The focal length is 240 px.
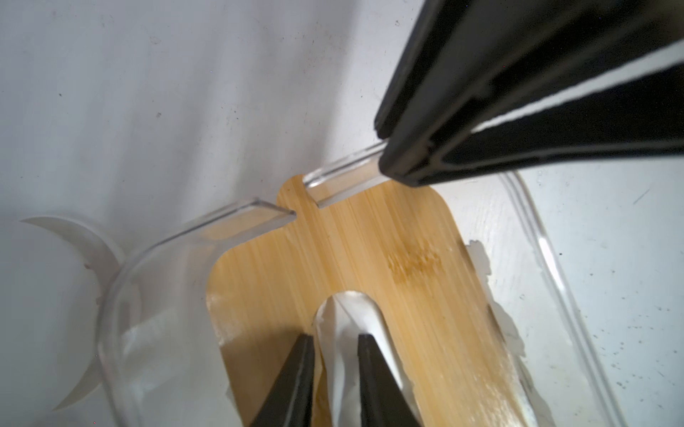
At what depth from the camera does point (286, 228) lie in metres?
0.096

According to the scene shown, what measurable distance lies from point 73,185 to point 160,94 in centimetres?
8.9

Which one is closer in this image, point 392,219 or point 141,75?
point 392,219

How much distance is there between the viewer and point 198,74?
7.11 inches

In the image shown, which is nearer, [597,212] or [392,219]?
[392,219]

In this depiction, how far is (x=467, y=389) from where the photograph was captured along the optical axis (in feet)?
0.320

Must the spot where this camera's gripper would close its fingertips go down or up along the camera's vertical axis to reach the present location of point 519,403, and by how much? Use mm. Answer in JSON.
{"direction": "down", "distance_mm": 24}

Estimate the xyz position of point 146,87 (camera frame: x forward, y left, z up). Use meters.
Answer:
(0.181, 0.144, 0.086)

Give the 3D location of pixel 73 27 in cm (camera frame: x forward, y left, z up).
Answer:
(18.7, 20.6, 13.3)

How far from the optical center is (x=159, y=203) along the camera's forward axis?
17.4 centimetres

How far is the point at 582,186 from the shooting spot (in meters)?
0.168

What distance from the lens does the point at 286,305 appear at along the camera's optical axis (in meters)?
0.093

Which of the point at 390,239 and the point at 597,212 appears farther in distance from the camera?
the point at 597,212

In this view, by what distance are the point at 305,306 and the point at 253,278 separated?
2.3cm

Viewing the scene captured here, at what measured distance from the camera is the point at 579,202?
0.550ft

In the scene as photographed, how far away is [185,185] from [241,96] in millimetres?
73

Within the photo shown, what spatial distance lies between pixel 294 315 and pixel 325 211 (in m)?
0.040

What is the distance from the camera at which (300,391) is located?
70 millimetres

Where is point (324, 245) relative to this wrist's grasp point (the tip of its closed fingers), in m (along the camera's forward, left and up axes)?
(0.001, 0.005, 0.037)

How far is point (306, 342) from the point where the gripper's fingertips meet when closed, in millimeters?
15

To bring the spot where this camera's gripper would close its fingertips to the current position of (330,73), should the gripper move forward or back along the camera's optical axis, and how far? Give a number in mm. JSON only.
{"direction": "forward", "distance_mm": 82}

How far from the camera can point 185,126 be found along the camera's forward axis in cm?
17.8

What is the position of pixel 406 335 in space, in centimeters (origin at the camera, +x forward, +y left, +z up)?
(9.8, -2.8, -4.9)

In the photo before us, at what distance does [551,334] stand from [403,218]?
0.150 m

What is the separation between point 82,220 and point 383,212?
0.718ft
